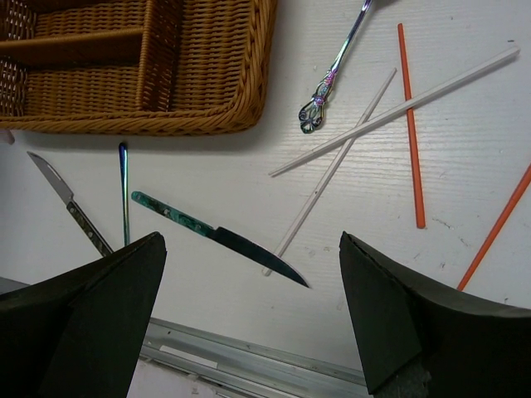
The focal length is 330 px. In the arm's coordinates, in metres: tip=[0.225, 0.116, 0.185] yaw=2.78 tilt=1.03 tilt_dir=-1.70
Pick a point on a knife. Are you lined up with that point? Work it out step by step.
Knife: at (216, 234)
Going straight down, the gripper lands at: (325, 237)
Offset right in the picture: about -0.117 m
Offset up in the picture: about 0.003 m
Picture right, in the arm's axes = (cos(yaw), sin(yaw)) = (cos(2.78), sin(2.78)) = (-0.935, 0.354)
Picture up, in the arm's axes = (-sin(yaw), cos(yaw)) = (-0.354, -0.935)
Move = offset right * picture right + offset up * picture up = -0.117 * (-0.935, 0.354) + 0.003 * (-0.354, -0.935) = (0.108, -0.044) m
Goal = tip + move = (0.225, 0.116) + (0.108, -0.044) = (0.333, 0.072) m
Length of the move = sqrt(0.108^2 + (-0.044)^2) = 0.117 m
Lined up (within 0.02 m)? 0.117 >= 0.02, so no
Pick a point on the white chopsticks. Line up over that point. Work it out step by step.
White chopsticks: at (398, 109)
Going straight down, the gripper lands at: (325, 237)
Offset right in the picture: about 0.069 m
Offset up in the picture: about 0.115 m
Picture right, in the arm's axes = (cos(yaw), sin(yaw)) = (cos(2.78), sin(2.78)) = (-0.935, 0.354)
Picture up, in the arm's axes = (-sin(yaw), cos(yaw)) = (-0.354, -0.935)
Move = offset right * picture right + offset up * picture up = 0.069 * (-0.935, 0.354) + 0.115 * (-0.354, -0.935) = (-0.105, -0.083) m
Goal = tip + move = (0.225, 0.116) + (-0.105, -0.083) = (0.120, 0.033) m
Length of the move = sqrt((-0.105)^2 + (-0.083)^2) = 0.134 m
Lined up before the move (within 0.02 m)? 0.134 >= 0.02, so no
